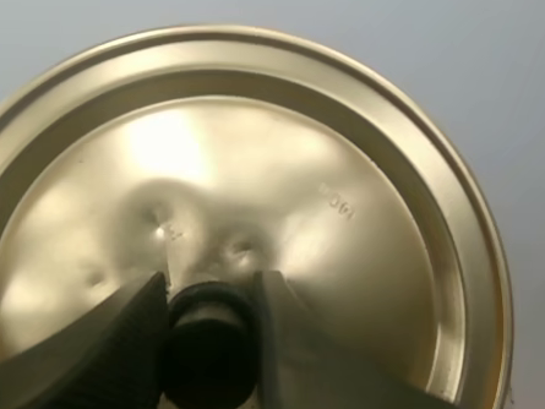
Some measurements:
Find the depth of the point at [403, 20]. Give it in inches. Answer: 14.9in
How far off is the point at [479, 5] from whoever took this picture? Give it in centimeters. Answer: 38.2cm
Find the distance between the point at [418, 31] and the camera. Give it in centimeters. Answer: 38.3cm
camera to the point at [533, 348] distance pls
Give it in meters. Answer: 0.542m
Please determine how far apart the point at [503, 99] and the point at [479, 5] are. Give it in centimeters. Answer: 8.7cm
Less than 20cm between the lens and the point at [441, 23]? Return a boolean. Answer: false
